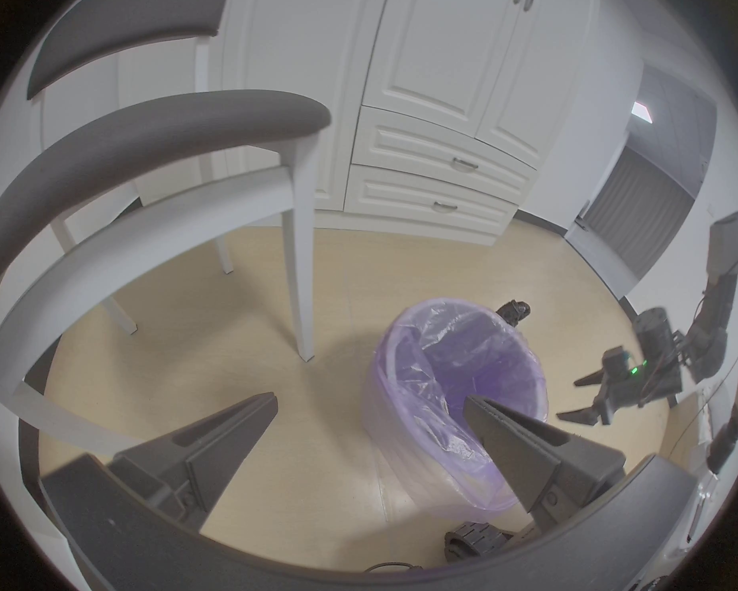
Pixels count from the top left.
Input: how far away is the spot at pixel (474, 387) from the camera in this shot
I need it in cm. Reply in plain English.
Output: The spot at pixel (474, 387) lies at roughly 28.3 cm from the camera.
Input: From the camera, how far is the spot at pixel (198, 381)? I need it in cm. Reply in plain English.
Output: The spot at pixel (198, 381) lies at roughly 33.9 cm from the camera.
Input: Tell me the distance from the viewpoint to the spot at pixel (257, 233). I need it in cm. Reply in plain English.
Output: From the viewpoint of this photo, the spot at pixel (257, 233) is 69.2 cm away.
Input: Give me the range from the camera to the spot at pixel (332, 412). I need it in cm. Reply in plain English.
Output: In camera coordinates, the spot at pixel (332, 412) has a depth of 37.2 cm.
